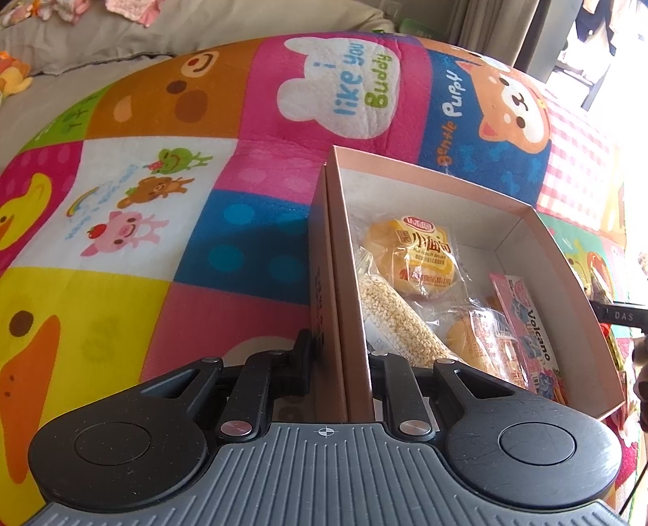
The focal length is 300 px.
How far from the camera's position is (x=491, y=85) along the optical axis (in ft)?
0.97

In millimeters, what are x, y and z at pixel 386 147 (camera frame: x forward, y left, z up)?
(308, -65, 129)

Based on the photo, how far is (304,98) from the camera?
280mm

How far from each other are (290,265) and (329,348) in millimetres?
87

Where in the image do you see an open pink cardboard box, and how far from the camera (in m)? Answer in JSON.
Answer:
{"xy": [526, 211], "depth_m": 0.229}

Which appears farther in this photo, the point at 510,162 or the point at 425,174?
the point at 510,162

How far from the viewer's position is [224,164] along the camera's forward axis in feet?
0.85

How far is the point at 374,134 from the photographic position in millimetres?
301

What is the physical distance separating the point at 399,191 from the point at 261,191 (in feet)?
0.36

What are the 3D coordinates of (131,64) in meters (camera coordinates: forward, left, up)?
(0.607, 0.582, 0.604)

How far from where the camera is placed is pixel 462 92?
0.950 ft

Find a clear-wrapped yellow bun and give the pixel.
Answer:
(412, 254)

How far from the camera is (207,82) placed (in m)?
0.26

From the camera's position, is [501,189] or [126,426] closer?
[126,426]

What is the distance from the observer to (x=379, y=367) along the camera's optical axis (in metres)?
0.09

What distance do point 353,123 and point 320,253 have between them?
0.670 ft

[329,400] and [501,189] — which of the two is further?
[501,189]

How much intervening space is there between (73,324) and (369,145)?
311mm

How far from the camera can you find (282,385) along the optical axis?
8.6cm
